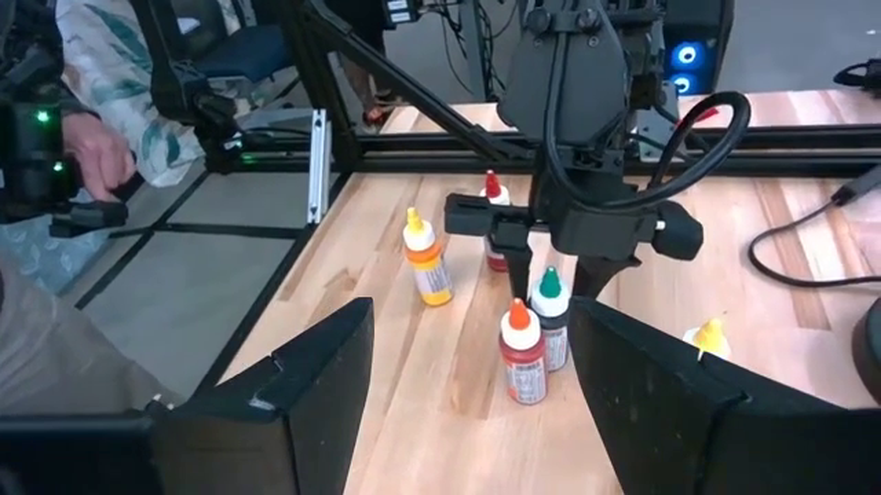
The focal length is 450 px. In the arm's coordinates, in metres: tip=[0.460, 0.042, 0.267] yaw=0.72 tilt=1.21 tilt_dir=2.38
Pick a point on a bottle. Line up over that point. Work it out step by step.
Bottle: pixel (423, 252)
Where the gripper would land: below the image
Gap right in the image ≈ -0.071 m
Gap up in the image ≈ 0.235 m
Image right, in the arm's axes = (cos(yaw), sin(yaw)) = (cos(0.72), sin(0.72)) = (0.752, 0.659)
Image up, in the arm's axes = (-sin(yaw), cos(yaw)) = (-0.659, 0.752)
Move = gap right · image right + gap up · image up = -0.071 · (0.752, 0.659) + 0.235 · (-0.659, 0.752) = (-0.208, 0.130) m
New position = tip + move = (0.460, 0.042) + (-0.208, 0.130) = (0.252, 0.172) m
Distance to move = √((-0.208)² + 0.130²) = 0.245 m
Lined up before the move (within 0.02 m)? 0.245 ≥ 0.02, so no
